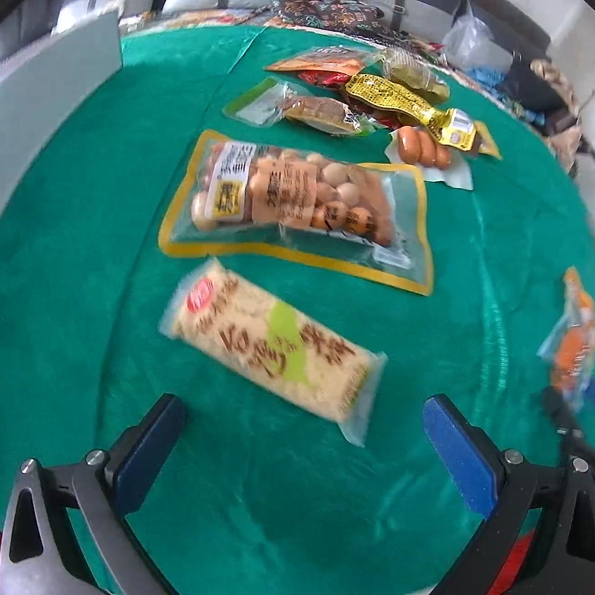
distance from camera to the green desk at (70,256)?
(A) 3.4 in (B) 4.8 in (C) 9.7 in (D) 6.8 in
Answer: B
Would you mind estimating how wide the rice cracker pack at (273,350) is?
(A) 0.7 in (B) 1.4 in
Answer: B
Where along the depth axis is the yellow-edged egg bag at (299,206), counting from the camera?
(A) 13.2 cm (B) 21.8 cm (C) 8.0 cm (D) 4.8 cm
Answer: A
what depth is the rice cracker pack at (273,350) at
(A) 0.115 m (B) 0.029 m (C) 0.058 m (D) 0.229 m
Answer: A
